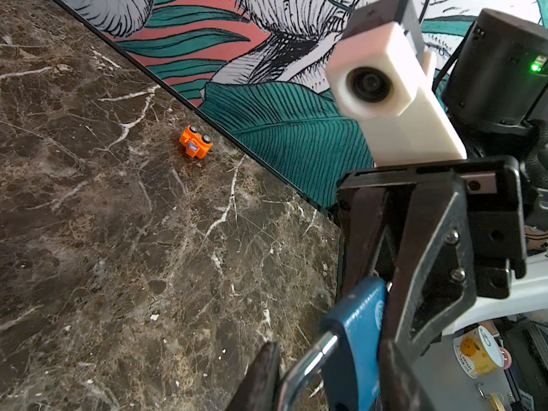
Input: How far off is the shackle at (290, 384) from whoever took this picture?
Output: I'd say 0.090 metres.
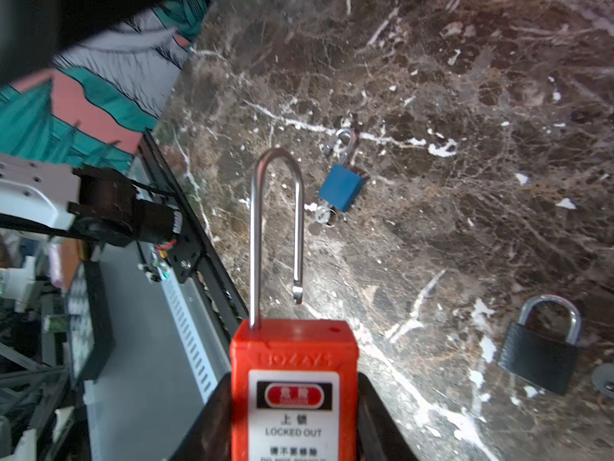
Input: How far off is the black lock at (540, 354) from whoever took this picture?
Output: I'd say 0.158 metres.
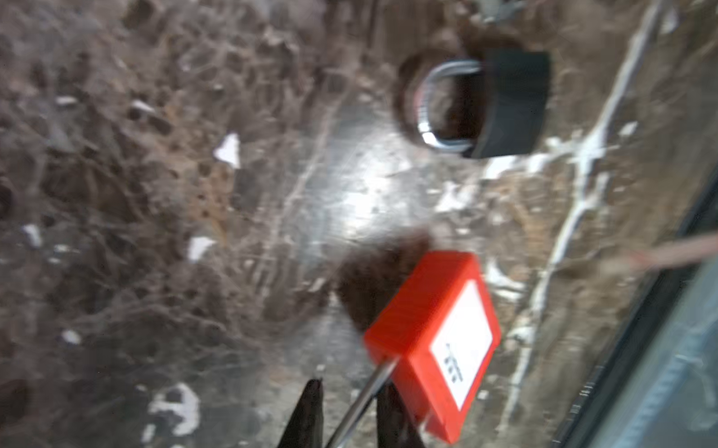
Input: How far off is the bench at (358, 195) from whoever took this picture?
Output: I'd say 0.102 metres.
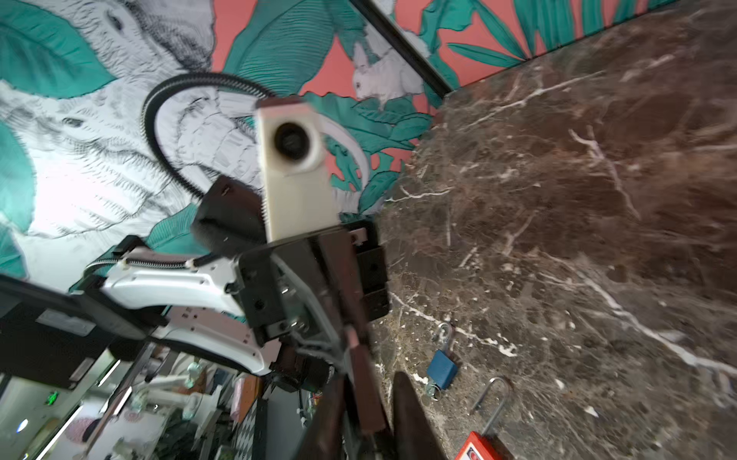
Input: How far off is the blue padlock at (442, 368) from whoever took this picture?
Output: I'd say 0.341 metres.
